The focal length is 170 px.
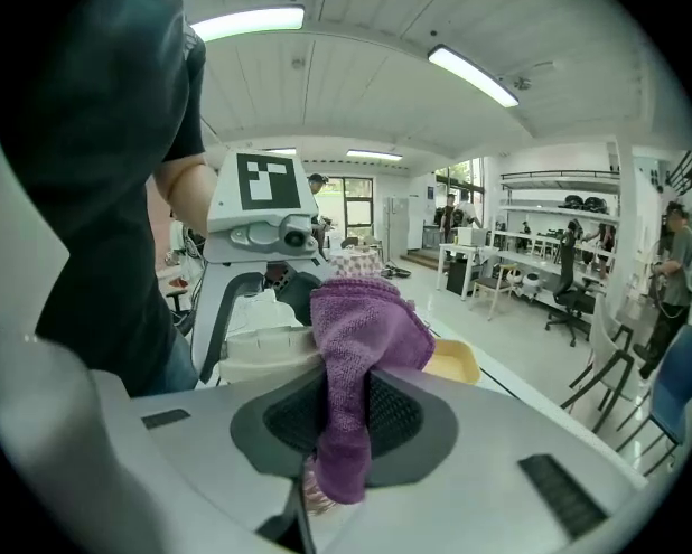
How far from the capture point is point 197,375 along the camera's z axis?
0.081 meters

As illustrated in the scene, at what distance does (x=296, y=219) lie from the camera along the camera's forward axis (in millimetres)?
141

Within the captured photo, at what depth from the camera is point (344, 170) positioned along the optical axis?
486.6cm

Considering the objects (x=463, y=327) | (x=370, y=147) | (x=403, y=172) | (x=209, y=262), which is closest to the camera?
(x=209, y=262)

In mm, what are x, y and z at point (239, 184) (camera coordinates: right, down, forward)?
(-82, -72, 108)

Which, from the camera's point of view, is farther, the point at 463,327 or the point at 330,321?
the point at 463,327

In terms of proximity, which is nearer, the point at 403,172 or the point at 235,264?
the point at 235,264

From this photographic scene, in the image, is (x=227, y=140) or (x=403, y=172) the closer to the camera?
(x=227, y=140)

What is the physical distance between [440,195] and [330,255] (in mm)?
5782

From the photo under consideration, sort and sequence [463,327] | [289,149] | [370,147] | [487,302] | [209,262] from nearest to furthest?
1. [209,262]
2. [463,327]
3. [487,302]
4. [289,149]
5. [370,147]

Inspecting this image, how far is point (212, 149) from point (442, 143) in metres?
5.133

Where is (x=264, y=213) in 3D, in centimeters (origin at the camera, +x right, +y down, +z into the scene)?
(-6.4, -5.1, 12.2)

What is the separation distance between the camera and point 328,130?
2.697 m

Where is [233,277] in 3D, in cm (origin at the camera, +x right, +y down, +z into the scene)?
(-9.0, 0.0, 12.1)

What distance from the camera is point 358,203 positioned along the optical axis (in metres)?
5.556

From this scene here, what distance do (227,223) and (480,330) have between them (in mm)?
2414

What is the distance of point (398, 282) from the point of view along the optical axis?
3.417m

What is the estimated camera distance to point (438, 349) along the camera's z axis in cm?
33.0

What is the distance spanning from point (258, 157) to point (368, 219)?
19.879ft

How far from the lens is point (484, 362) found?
0.269m

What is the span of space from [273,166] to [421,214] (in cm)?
647.7

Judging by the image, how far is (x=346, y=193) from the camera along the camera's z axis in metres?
5.353

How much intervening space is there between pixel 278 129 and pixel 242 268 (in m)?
3.858
